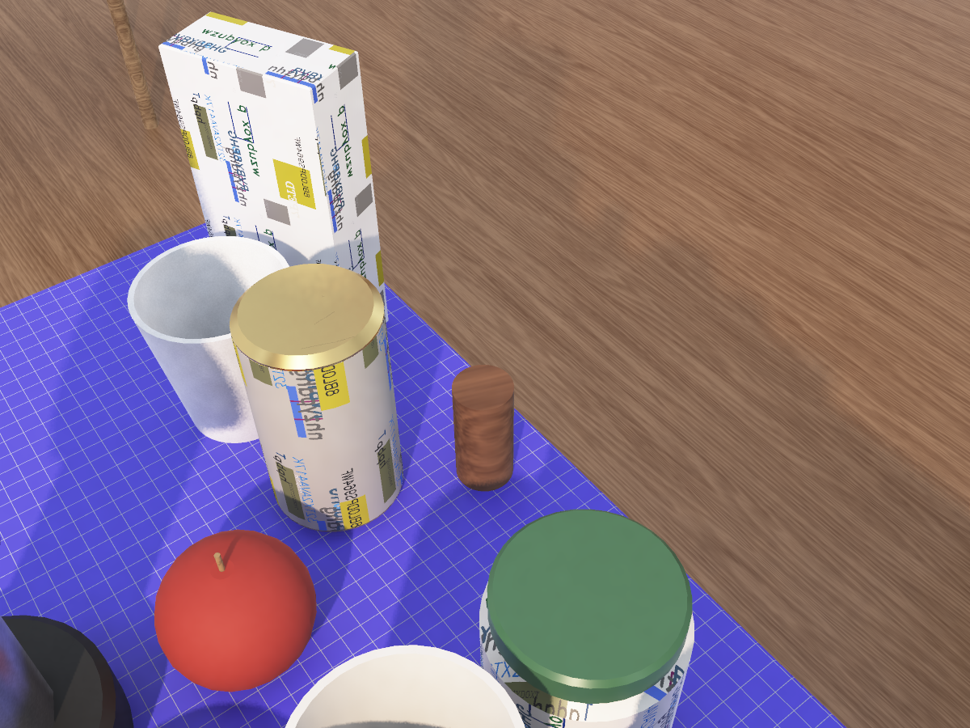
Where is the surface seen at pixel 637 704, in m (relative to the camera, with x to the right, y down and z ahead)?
(0.052, 0.117, 0.344)

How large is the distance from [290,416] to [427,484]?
0.351ft

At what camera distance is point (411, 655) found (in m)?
0.33

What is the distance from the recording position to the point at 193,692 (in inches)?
17.18

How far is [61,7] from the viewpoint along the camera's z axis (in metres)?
2.31

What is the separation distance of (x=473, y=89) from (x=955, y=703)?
1418 mm

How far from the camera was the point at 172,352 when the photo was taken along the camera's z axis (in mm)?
474

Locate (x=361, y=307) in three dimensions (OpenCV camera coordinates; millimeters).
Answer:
(-52, -24, 427)

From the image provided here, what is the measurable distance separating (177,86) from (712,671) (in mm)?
373

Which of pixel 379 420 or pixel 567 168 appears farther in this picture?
pixel 567 168

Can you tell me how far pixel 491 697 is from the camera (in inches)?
12.68

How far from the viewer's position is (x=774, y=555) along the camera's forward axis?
1249mm

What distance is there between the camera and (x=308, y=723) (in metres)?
0.32

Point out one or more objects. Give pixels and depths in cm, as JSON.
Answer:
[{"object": "jar", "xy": [588, 623], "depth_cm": 34.6}, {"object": "box", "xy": [277, 141], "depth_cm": 48.3}]

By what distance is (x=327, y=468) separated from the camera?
1.491 feet

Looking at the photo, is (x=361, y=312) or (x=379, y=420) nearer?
(x=361, y=312)

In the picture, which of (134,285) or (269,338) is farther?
(134,285)

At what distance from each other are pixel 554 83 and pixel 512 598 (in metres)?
1.81
